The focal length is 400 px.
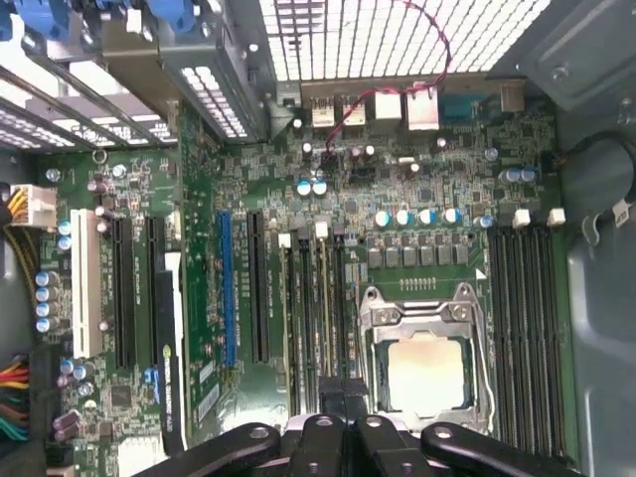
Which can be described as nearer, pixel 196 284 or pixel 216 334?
pixel 196 284

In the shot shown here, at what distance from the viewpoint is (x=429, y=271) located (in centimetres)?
23.7

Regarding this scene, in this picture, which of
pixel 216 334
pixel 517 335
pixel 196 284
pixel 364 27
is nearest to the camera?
pixel 364 27

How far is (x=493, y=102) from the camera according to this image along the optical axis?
0.750 feet

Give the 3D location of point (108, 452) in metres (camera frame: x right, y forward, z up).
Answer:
(-0.126, 0.236, -0.126)

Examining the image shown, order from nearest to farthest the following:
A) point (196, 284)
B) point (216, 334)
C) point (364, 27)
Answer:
point (364, 27) → point (196, 284) → point (216, 334)

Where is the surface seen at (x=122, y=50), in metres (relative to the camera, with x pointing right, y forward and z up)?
(-0.066, 0.134, 0.067)

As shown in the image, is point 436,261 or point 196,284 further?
point 436,261

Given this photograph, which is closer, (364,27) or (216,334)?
(364,27)

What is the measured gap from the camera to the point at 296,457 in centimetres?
9.3

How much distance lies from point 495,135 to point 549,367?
0.470ft

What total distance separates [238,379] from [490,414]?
0.151 metres

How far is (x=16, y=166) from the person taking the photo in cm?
23.1

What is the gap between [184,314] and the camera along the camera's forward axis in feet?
0.551

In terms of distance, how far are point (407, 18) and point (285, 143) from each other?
107mm

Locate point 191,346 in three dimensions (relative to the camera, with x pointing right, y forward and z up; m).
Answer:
(-0.054, 0.171, -0.044)

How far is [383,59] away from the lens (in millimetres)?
187

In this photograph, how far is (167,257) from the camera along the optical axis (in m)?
0.179

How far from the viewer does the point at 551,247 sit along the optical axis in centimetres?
23.4

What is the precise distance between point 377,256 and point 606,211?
12.3cm

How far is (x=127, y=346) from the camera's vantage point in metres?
0.231

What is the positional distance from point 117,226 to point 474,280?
0.216 meters

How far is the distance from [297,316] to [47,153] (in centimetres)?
18.5
